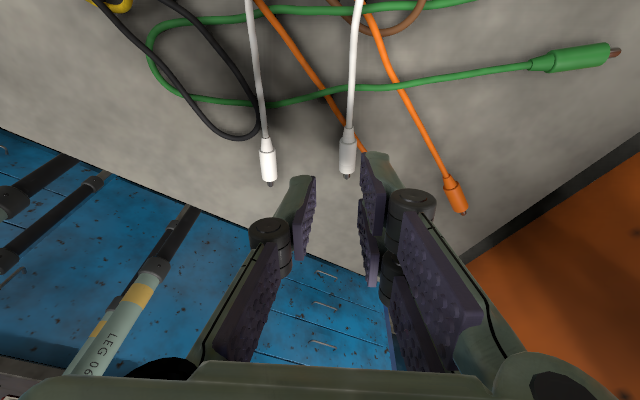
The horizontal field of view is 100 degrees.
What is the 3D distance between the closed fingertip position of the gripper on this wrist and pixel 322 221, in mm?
121

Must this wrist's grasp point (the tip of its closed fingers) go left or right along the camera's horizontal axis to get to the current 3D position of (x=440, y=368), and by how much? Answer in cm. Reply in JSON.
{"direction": "right", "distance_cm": 2.1}

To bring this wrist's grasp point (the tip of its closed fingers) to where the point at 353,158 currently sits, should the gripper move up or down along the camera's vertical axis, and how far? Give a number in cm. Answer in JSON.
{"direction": "up", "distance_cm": 3.3}

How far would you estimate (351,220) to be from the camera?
0.809 feet

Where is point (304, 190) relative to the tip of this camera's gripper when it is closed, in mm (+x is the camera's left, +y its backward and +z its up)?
(15, 5, 8)

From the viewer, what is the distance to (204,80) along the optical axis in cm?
17.6

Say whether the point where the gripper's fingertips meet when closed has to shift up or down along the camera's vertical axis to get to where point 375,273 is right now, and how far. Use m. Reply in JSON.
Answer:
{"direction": "down", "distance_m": 0.026}

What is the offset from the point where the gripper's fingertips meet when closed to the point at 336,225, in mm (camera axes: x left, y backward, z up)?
(-7, -122, -20)

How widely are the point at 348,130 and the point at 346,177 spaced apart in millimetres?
41

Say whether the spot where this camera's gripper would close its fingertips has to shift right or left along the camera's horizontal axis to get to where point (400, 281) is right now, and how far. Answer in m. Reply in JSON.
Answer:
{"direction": "right", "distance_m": 0.019}

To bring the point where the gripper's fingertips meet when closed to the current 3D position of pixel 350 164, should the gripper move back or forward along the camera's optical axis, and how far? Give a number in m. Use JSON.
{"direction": "forward", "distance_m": 0.065}

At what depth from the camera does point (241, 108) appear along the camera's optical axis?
186 millimetres

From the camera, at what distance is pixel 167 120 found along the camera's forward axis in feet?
0.640

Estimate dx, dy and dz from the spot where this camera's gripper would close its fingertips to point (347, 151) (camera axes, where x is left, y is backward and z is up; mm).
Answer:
(-11, -56, 37)

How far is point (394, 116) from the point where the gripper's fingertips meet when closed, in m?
0.091

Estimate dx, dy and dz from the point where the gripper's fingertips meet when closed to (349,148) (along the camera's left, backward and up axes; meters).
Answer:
(-0.012, -0.054, 0.039)

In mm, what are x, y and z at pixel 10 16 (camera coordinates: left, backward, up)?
(183, -159, 108)

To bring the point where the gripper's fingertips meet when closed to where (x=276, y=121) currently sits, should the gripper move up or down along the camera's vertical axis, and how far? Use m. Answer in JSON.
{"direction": "up", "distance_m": 0.059}
